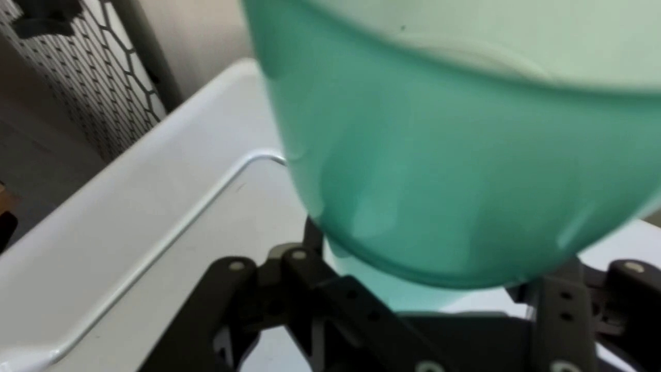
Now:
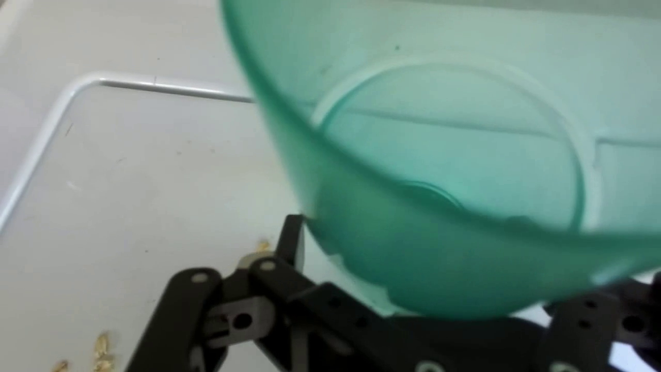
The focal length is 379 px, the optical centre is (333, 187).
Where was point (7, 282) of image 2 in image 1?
[160, 296]
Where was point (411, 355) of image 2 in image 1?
on the gripper
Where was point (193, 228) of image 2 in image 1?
hidden
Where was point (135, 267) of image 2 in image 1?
hidden
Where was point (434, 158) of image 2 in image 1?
hidden
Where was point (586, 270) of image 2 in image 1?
on the gripper
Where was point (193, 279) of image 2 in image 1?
on the gripper
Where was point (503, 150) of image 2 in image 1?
hidden
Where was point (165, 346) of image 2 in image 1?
on the gripper
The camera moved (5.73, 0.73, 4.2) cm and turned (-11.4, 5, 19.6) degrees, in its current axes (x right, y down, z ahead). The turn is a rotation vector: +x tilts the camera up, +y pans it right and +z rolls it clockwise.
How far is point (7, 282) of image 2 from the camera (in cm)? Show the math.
In image 1: (160, 296)
Lens distortion: small
Corrected for the turn = (160, 296) rotated by (11.4, -5, -19.6) degrees = (163, 278)
Disparity in x = 163 − 7 = 156 px
Pixels from centre = 163 − 333 = -170 px
Depth = (focal length × move right − pixels from centre × move ahead) / disparity = (379 × 5.73 − (-170) × 4.2) / 156 = (2171.67 − (-714)) / 156 = 2885.67 / 156 = 18.5 cm
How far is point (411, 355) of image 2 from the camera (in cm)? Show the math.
In image 1: it moves with the camera, so can't triangulate
Estimated depth ≈ 7.2 cm
